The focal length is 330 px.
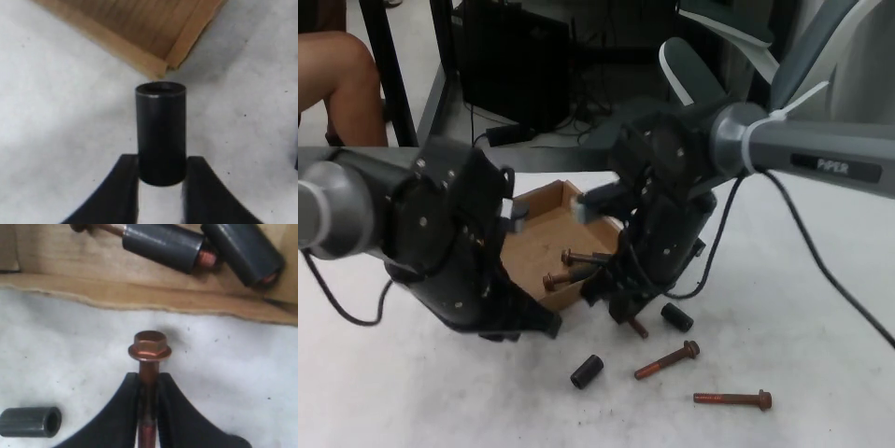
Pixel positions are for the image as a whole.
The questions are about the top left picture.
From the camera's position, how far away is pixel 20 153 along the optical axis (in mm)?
158

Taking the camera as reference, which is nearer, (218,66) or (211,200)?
(211,200)

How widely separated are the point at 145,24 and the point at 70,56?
3.9cm

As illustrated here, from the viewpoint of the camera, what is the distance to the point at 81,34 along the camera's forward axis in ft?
0.514

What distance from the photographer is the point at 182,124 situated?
0.114 m

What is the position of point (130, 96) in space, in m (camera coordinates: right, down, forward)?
(-0.009, -0.008, 0.161)

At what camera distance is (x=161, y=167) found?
0.372ft

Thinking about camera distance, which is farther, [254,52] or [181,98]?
[254,52]

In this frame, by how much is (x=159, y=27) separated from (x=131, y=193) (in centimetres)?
9.3

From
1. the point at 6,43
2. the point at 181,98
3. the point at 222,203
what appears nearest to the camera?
the point at 222,203

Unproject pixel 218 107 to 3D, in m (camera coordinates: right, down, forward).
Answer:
(0.035, -0.002, 0.165)

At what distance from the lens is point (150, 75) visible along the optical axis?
0.141m

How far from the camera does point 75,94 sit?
0.158m

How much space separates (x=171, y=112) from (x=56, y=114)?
0.071 m

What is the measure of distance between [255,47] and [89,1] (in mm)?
86

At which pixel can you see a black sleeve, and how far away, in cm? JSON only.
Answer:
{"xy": [160, 125], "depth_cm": 11.1}

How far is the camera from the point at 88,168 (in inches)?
6.35

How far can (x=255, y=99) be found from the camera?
0.547 ft
